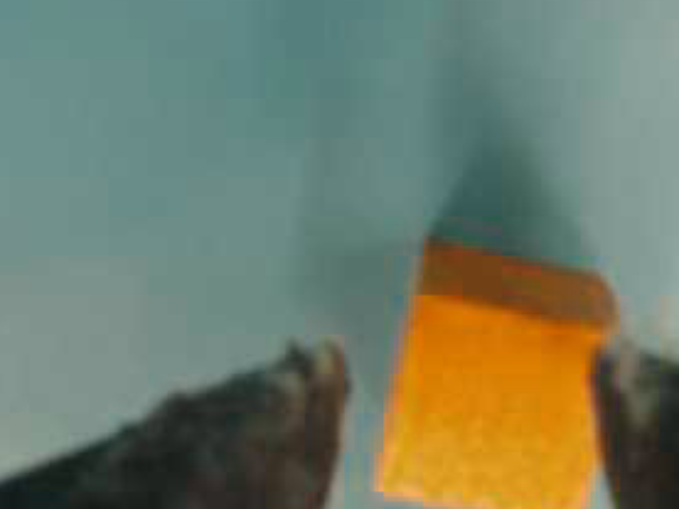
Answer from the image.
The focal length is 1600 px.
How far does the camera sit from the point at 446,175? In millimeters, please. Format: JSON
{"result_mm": 198}
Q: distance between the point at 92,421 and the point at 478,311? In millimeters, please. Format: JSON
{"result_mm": 60}
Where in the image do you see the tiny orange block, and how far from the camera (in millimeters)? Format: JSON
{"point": [490, 406], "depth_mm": 176}
